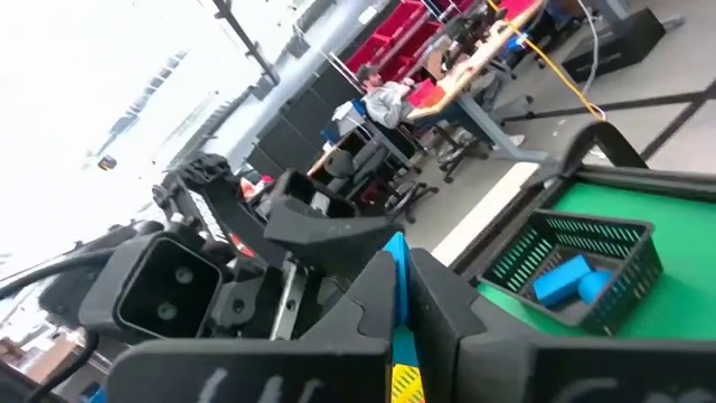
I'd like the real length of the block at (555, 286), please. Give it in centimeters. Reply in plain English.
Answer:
My estimate is 6.1 centimeters.
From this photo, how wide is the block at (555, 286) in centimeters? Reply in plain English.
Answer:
Best guess: 3.0 centimeters.
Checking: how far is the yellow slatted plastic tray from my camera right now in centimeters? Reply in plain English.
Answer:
The yellow slatted plastic tray sits about 42.9 centimeters away.
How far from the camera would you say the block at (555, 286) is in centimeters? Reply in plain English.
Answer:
I'd estimate 37.9 centimeters.
